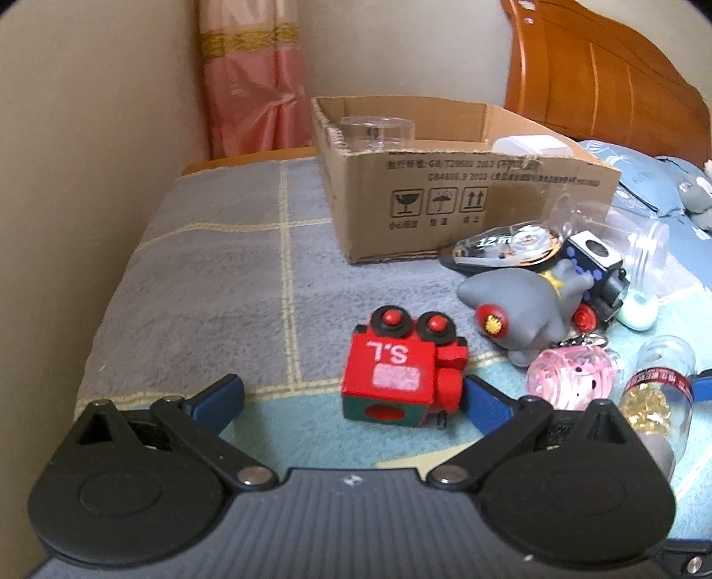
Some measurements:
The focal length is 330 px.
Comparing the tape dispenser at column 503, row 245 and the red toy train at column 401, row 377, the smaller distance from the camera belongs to the red toy train.
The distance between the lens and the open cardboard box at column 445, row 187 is 19.0 cm.
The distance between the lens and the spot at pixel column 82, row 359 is 22.0 cm.
